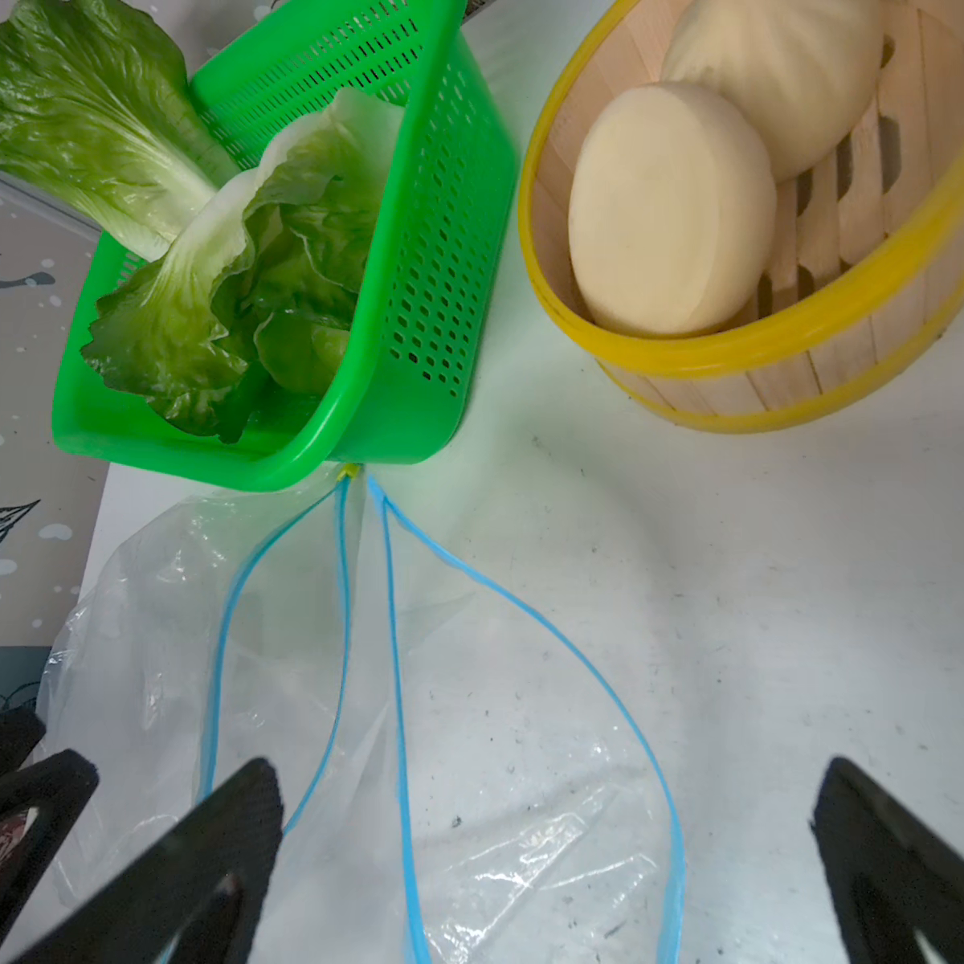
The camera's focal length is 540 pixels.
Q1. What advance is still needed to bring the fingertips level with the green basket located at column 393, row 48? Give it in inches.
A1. 13.0

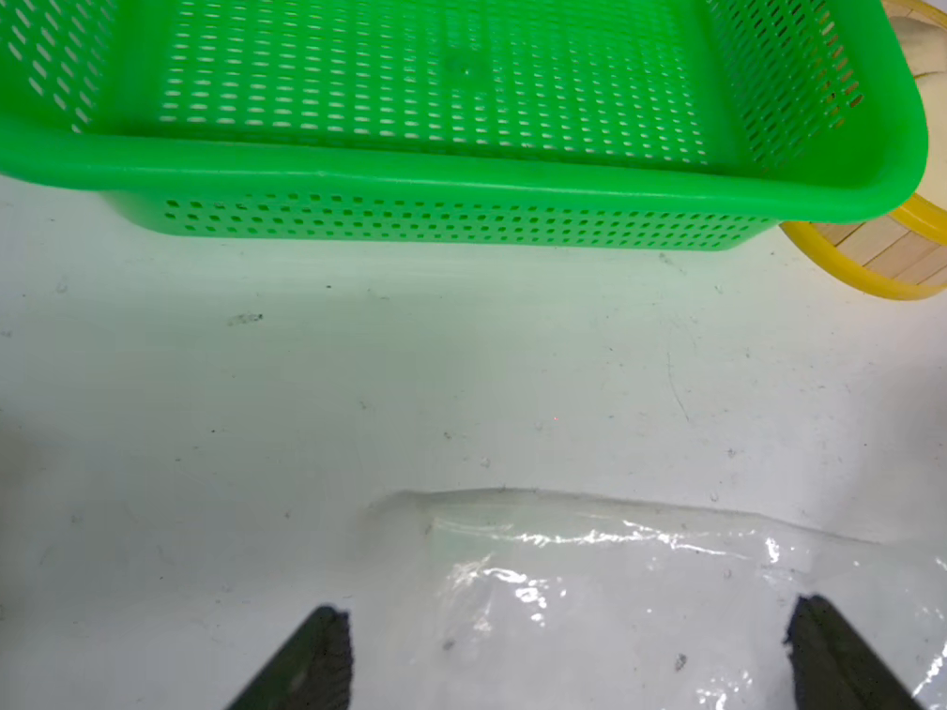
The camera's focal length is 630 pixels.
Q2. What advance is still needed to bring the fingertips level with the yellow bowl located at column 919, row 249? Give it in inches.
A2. 9.2

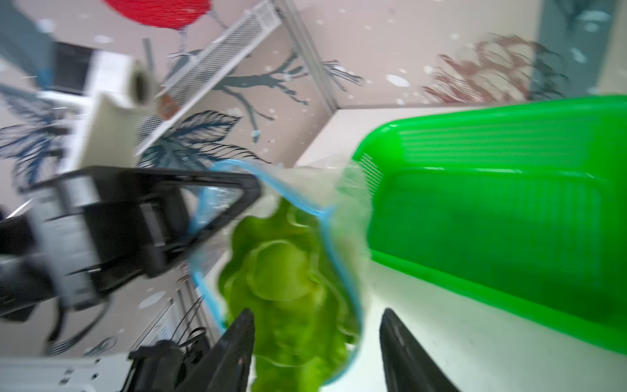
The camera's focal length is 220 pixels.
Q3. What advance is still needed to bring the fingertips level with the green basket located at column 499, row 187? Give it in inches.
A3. 10.3

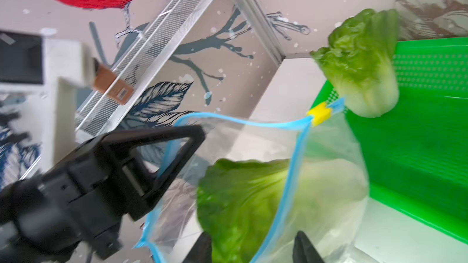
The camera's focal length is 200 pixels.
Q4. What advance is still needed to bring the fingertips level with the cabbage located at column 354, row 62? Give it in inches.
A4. 11.0

